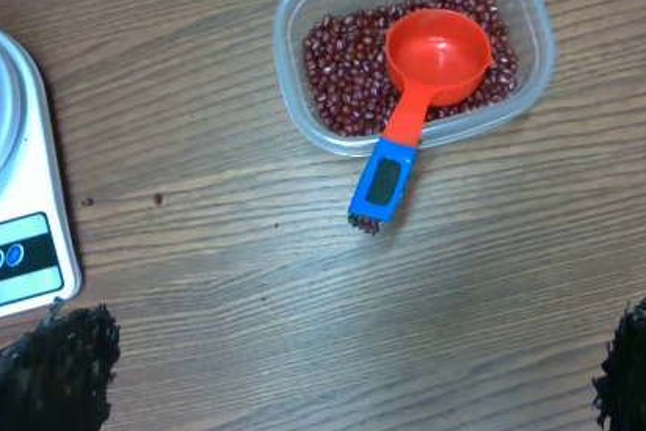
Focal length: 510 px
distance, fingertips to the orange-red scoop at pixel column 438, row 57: 26.5 cm
